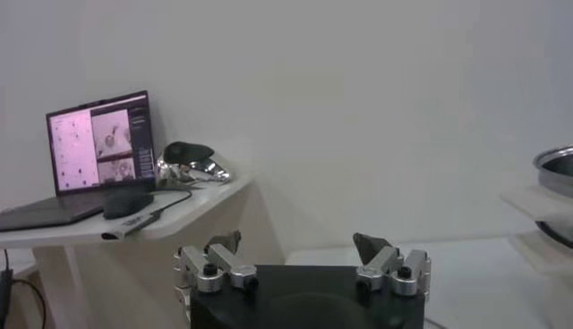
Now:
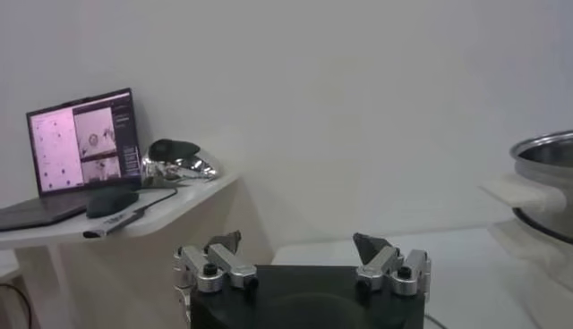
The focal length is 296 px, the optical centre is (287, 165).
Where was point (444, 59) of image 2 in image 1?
[462, 65]
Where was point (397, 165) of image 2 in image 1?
[411, 172]
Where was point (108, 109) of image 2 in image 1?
[124, 111]
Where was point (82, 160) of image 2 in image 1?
[98, 160]
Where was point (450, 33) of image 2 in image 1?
[469, 39]
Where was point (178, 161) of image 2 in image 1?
[192, 164]
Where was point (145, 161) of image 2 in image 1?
[160, 163]
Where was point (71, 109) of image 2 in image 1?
[88, 111]
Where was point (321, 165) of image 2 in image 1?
[335, 171]
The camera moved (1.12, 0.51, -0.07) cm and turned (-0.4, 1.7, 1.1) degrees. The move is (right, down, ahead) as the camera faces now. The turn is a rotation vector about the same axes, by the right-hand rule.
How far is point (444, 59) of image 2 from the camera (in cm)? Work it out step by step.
Same point in image 1: (462, 65)
Lens distortion: small
Corrected for the turn = (462, 65) rotated by (0.4, -1.7, -1.1) degrees = (449, 61)
Shift in x = 449 − 444 = 5 px, too small to triangulate
Depth by eye ≈ 61.0 cm
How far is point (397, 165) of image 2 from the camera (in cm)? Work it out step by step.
Same point in image 1: (411, 172)
Lens distortion: small
Corrected for the turn = (411, 172) rotated by (0.4, -1.7, -1.1) degrees = (401, 168)
Shift in x = 401 − 397 = 4 px, too small to triangulate
Depth by eye ≈ 66.5 cm
